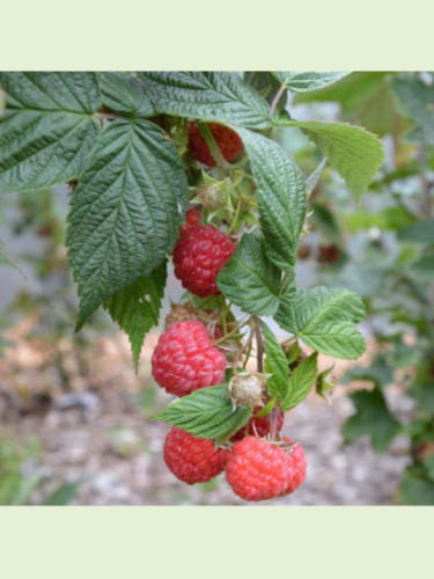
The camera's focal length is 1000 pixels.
From the look of it, the cluster of raspberries seen at (207,368) is 29.9 cm from the camera.
From the look of it, the spot at (43,152) is 29.2 cm from the camera.
From the look of it, the spot at (235,345) is 31.0 cm from the camera.
From the look of it, the spot at (157,206) is 29.9 cm from the camera.
From the look of it, the spot at (173,353) is 30.1 cm from the camera.
The straight-line distance between the spot at (173,353) and the cluster of raspberries seen at (207,368) is 1.1 cm.
